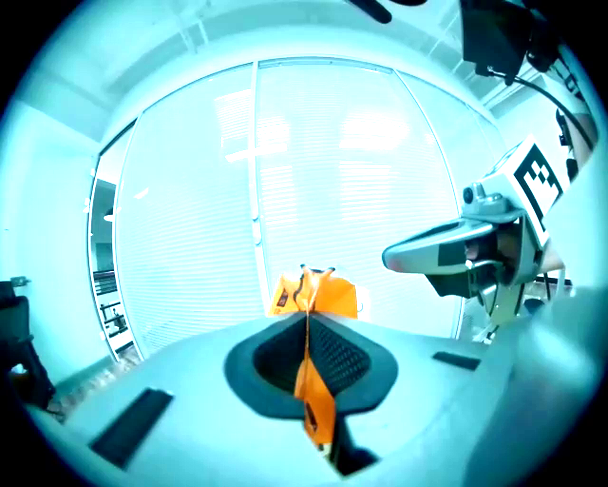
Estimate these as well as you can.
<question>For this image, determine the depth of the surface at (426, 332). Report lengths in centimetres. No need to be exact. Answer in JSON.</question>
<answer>{"estimate_cm": 60}</answer>
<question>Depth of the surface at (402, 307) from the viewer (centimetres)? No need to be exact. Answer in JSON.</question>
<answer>{"estimate_cm": 59}</answer>
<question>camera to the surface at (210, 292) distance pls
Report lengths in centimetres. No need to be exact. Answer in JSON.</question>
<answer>{"estimate_cm": 52}</answer>
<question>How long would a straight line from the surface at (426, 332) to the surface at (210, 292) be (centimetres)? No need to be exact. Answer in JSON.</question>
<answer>{"estimate_cm": 115}</answer>
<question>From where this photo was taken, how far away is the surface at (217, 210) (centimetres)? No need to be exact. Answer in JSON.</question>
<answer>{"estimate_cm": 53}</answer>
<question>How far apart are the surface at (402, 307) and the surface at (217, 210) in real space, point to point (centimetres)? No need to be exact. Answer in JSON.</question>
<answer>{"estimate_cm": 95}</answer>
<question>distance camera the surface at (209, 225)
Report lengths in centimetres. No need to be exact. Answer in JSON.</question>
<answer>{"estimate_cm": 52}</answer>
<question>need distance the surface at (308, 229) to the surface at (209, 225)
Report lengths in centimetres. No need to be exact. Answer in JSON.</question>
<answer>{"estimate_cm": 41}</answer>
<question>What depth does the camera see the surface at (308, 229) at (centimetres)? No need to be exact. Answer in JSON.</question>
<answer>{"estimate_cm": 56}</answer>
